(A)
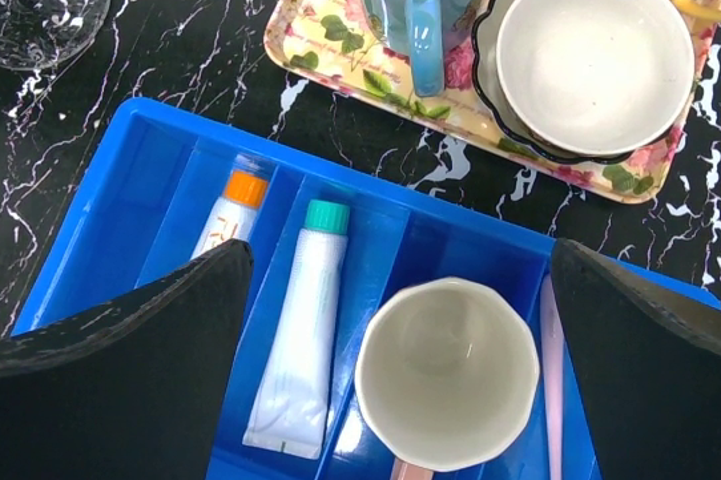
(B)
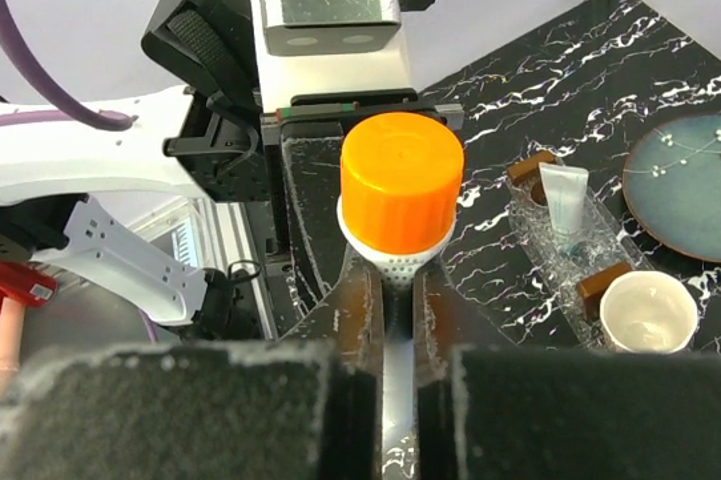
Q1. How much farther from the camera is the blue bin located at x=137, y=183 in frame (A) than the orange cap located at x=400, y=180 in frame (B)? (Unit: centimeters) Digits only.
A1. 20.9

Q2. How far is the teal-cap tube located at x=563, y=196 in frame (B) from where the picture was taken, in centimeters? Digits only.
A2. 54.6

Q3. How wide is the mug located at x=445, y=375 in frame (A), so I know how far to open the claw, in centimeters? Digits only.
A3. 8.0

